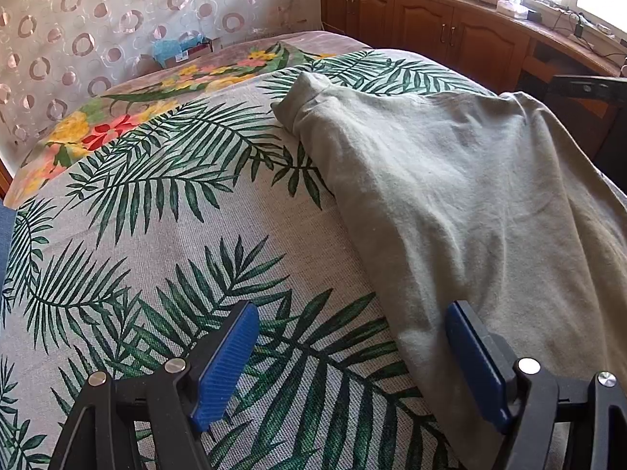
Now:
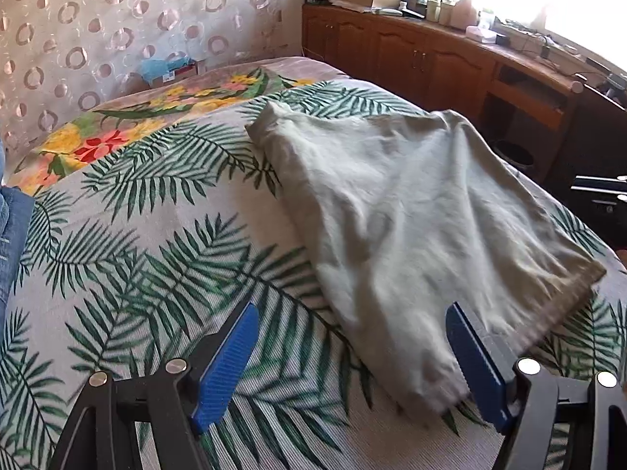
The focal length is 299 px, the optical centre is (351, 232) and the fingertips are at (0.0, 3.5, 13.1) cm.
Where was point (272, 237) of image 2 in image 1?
[323, 279]
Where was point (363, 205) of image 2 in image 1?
[456, 230]
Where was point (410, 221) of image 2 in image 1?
[514, 250]
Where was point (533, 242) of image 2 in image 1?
out of view
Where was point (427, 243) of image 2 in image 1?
[541, 285]
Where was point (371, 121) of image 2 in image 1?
[433, 101]
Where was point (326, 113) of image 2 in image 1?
[374, 89]
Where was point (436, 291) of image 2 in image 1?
[560, 362]
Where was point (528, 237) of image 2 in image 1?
out of view
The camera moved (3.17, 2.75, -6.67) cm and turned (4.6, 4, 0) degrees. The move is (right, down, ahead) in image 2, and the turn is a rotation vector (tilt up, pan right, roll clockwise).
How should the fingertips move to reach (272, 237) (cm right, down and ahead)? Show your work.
Match in image 1: (323, 279)
Lens distortion: small
Without the rotation = (323, 279) rotated by (-4.6, -4, 0) degrees = (301, 305)
Disparity in y = 305 - 237 = 68 px
Pixels from centre = 305 - 232 = 73 px
Depth = (focal length * move down - pixels from centre * move ahead) / disparity = (299 * 2.75 - 73 * (-6.67)) / 68 = (822.25 - (-486.91)) / 68 = 1309.16 / 68 = 19.3 cm
Right of the camera = (x - centre x) * depth / focal length = (272 - 351) * 19.3 / 299 = -5.1 cm
Down from the camera = (y - centre y) * depth / focal length = (237 - 232) * 19.3 / 299 = 0.3 cm
Offset = (right, down, depth) - fingertips = (-5.1, 0.3, 19.3) - (0.0, 3.5, 13.1) = (-5.1, -3.2, 6.2) cm
Is that point where the fingertips would close? no
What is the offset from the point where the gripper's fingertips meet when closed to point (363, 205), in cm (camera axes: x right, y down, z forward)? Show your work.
Match in image 1: (456, 230)
Lens distortion: small
Without the rotation = (456, 230) rotated by (-4.6, -4, 0) degrees = (433, 254)
Disparity in x = 433 - 363 = 70 px
Pixels from centre = 433 - 351 = 82 px
Depth = (focal length * move right - pixels from centre * move ahead) / disparity = (299 * 3.17 - 82 * (-6.67)) / 70 = (947.83 - (-546.94)) / 70 = 1494.77 / 70 = 21.4 cm
Right of the camera = (x - centre x) * depth / focal length = (363 - 351) * 21.4 / 299 = 0.9 cm
Down from the camera = (y - centre y) * depth / focal length = (205 - 232) * 21.4 / 299 = -1.9 cm
Offset = (right, down, depth) - fingertips = (0.9, -1.9, 21.4) - (0.0, 3.5, 13.1) = (0.9, -5.4, 8.3) cm
Is that point where the fingertips would close? no
